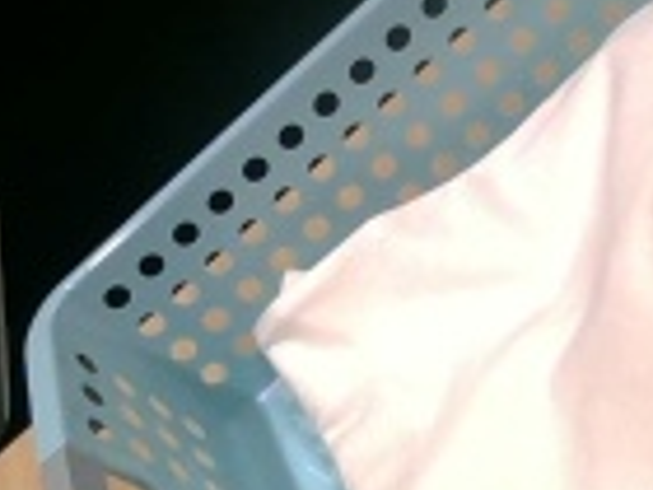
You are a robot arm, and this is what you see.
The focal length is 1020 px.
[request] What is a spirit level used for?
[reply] A spirit level is used to check whether a surface is perfectly horizontal or vertical.
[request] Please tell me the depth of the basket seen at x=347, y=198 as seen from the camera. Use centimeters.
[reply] 33.4
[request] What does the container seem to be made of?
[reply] It seems to be made of plastic.
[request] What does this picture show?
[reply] It shows a blue-green basket with rows of round holes and a pale pinkish-white cloth lying in it.
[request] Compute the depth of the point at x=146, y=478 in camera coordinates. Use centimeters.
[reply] 28.9
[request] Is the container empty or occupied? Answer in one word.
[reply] Occupied
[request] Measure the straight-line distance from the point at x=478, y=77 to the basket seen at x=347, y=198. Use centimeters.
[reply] 5.8
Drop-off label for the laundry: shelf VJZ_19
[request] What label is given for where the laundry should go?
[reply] The laundry should go to shelf VJZ_19.
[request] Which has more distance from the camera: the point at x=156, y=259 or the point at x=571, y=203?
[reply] point at x=156, y=259
